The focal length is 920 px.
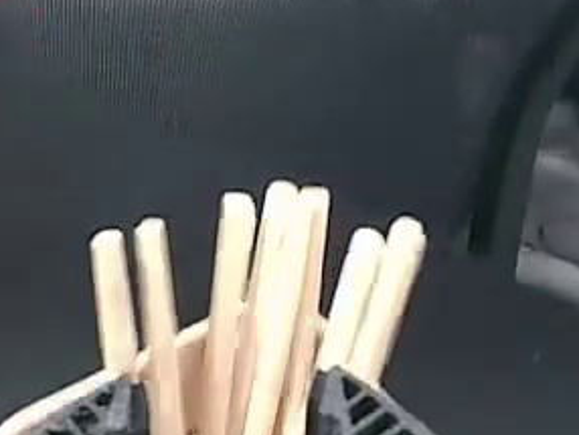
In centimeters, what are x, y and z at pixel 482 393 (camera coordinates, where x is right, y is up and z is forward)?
(7.1, -6.5, 34.6)

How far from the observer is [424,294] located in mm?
375

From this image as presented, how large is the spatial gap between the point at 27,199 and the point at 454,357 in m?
0.19

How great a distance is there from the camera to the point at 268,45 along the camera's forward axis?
49.8 cm

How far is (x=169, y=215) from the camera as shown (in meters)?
0.39

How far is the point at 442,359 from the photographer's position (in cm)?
35.5

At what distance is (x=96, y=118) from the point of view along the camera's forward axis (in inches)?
16.61

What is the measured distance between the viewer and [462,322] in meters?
0.37

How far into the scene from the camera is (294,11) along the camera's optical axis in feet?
1.58

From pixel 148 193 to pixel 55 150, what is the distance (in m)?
0.05

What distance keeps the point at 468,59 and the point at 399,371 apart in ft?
0.76

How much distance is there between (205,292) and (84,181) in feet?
0.25

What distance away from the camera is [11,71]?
437 millimetres

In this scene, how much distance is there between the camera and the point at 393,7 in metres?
0.48

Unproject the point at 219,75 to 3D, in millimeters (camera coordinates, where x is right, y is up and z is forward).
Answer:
(-39, 80, 515)

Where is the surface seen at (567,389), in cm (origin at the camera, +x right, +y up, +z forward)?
(10.3, -6.4, 35.0)
